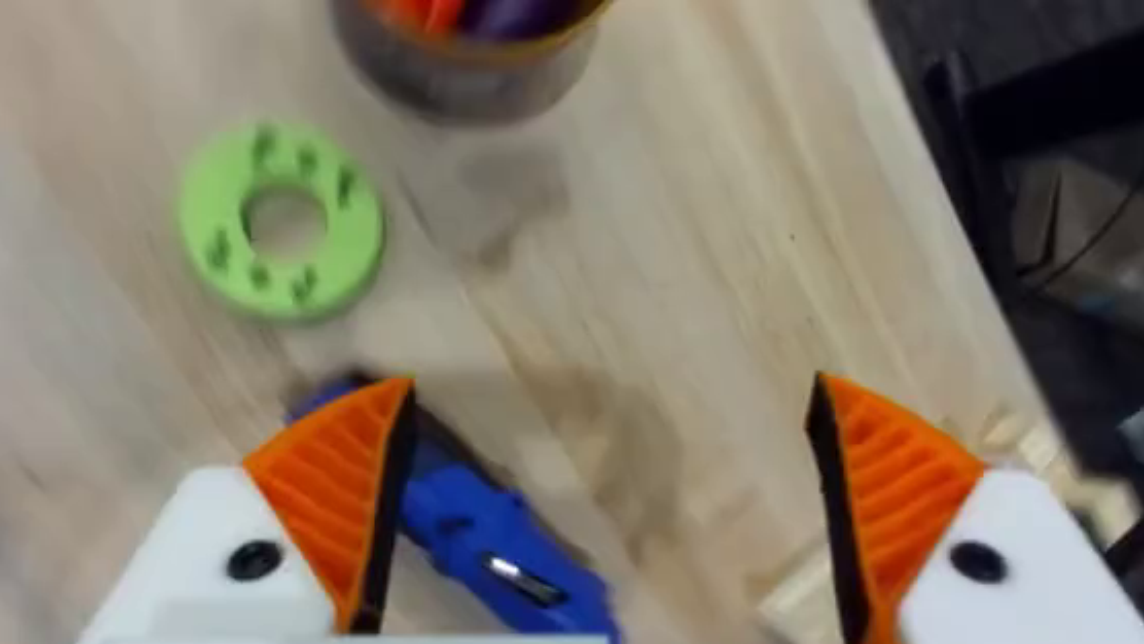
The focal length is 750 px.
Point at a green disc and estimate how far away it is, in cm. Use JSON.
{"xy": [270, 155], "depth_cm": 34.7}
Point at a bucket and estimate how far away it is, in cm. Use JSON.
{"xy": [472, 81], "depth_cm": 34.1}
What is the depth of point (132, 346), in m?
0.348
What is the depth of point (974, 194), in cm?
145.7
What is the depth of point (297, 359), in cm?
37.1
